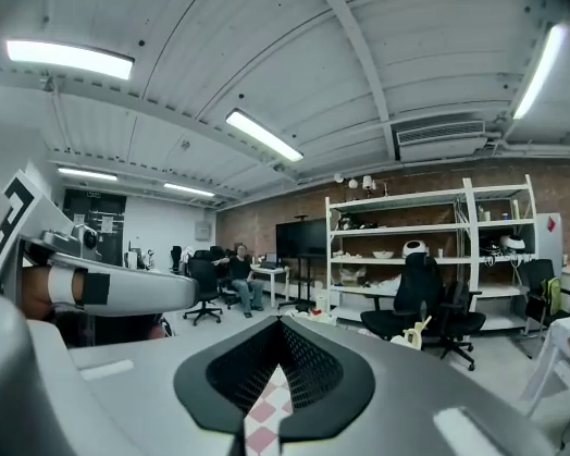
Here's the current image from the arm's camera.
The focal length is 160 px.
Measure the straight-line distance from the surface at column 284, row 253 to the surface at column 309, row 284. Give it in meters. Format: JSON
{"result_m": 0.753}
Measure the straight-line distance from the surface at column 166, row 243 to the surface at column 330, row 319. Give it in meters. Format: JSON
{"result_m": 4.950}
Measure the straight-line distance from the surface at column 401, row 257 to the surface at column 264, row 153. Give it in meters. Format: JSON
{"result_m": 2.766}
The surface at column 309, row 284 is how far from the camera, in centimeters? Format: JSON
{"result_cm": 272.2}
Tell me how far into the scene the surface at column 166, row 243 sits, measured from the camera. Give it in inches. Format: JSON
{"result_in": 172.3}
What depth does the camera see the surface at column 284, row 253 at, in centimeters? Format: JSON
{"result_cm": 306.7}
